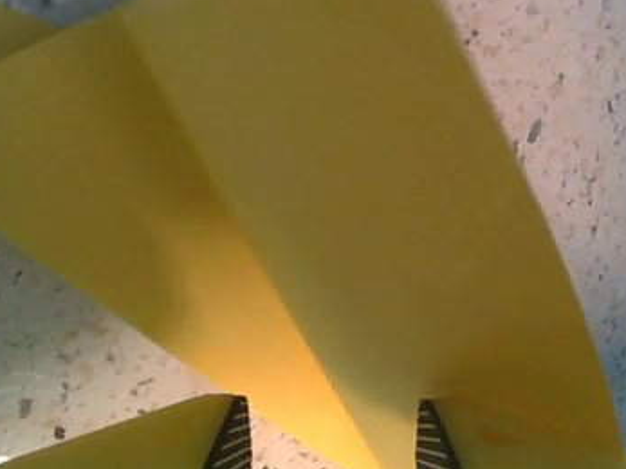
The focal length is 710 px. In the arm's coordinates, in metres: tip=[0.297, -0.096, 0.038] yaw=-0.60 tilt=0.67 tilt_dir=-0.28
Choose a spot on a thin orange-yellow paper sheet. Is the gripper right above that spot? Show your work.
Thin orange-yellow paper sheet: pixel (258, 156)
Spot straight below the gripper: (242, 353)
Gap right in the image ≈ -0.003 m
Gap up in the image ≈ 0.035 m
Image right, in the arm's axes = (cos(yaw), sin(yaw)) = (cos(-0.60), sin(-0.60)) = (0.825, -0.565)
Image up, in the arm's axes = (-sin(yaw), cos(yaw)) = (0.565, 0.825)
Move = gap right × image right + gap up × image up = -0.003 × (0.825, -0.565) + 0.035 × (0.565, 0.825) = (0.017, 0.031) m
New position = tip + move = (0.297, -0.096) + (0.017, 0.031) = (0.314, -0.065) m
Length of the move = √(0.017² + 0.031²) = 0.035 m
Lined up (within 0.02 m)? 0.035 ≥ 0.02, so no
